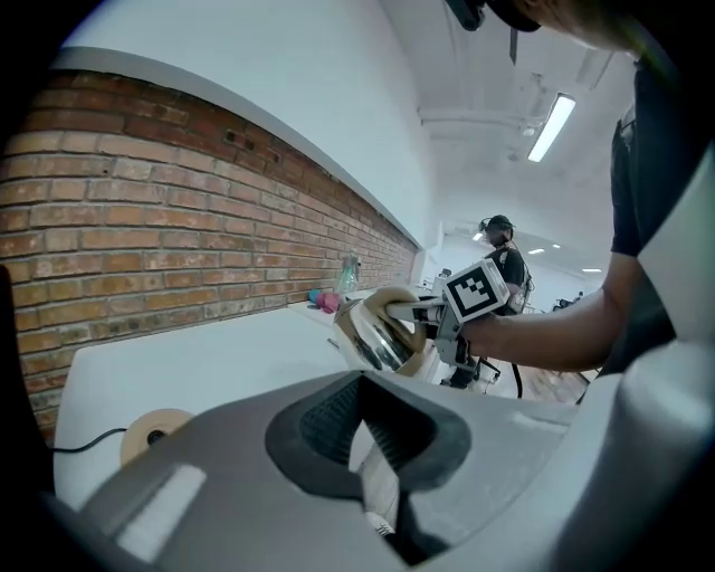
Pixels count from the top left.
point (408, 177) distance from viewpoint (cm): 148.7
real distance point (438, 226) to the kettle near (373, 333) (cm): 383.7
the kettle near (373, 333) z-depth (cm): 30.8
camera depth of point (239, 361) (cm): 35.1
